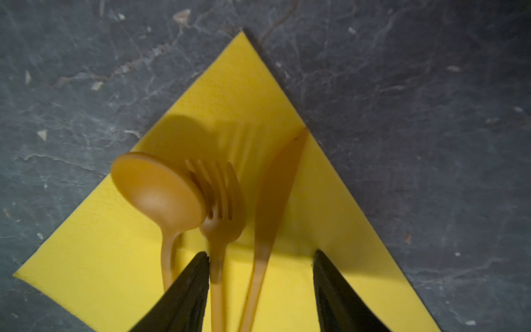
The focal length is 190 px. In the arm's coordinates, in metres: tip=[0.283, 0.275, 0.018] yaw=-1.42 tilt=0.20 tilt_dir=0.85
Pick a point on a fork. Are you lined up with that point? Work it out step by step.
Fork: at (222, 227)
Spot straight below the gripper: (259, 260)
Offset right in the image ≈ -0.017 m
Offset up in the image ≈ 0.023 m
Image right, in the arm's axes = (cos(yaw), sin(yaw)) = (cos(-1.42), sin(-1.42)) = (0.150, -0.989)
Image up, in the arm's axes = (-sin(yaw), cos(yaw)) = (0.989, 0.150)
Move = offset right · image right + offset up · image up = -0.017 · (0.150, -0.989) + 0.023 · (0.989, 0.150) = (0.020, 0.020) m
New position = tip + move = (0.283, 0.275) + (0.020, 0.020) = (0.303, 0.295) m
Length of the move = √(0.020² + 0.020²) = 0.028 m
Lined up (within 0.02 m)? 0.028 ≥ 0.02, so no
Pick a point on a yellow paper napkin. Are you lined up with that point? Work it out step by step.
Yellow paper napkin: at (233, 119)
Spot straight below the gripper: (259, 260)
Offset right in the image ≈ -0.011 m
Offset up in the image ≈ 0.068 m
Image right, in the arm's axes = (cos(yaw), sin(yaw)) = (cos(-1.42), sin(-1.42)) = (0.150, -0.989)
Image up, in the arm's axes = (-sin(yaw), cos(yaw)) = (0.989, 0.150)
Move = offset right · image right + offset up · image up = -0.011 · (0.150, -0.989) + 0.068 · (0.989, 0.150) = (0.066, 0.021) m
New position = tip + move = (0.283, 0.275) + (0.066, 0.021) = (0.349, 0.296) m
Length of the move = √(0.066² + 0.021²) = 0.069 m
Lined up (within 0.02 m)? 0.069 ≥ 0.02, so no
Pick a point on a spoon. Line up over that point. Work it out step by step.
Spoon: at (163, 192)
Spot straight below the gripper: (259, 260)
Offset right in the image ≈ -0.038 m
Offset up in the image ≈ 0.041 m
Image right, in the arm's axes = (cos(yaw), sin(yaw)) = (cos(-1.42), sin(-1.42)) = (0.150, -0.989)
Image up, in the arm's axes = (-sin(yaw), cos(yaw)) = (0.989, 0.150)
Move = offset right · image right + offset up · image up = -0.038 · (0.150, -0.989) + 0.041 · (0.989, 0.150) = (0.035, 0.044) m
New position = tip + move = (0.283, 0.275) + (0.035, 0.044) = (0.318, 0.319) m
Length of the move = √(0.035² + 0.044²) = 0.056 m
Lined up before the move (within 0.02 m)? 0.056 ≥ 0.02, so no
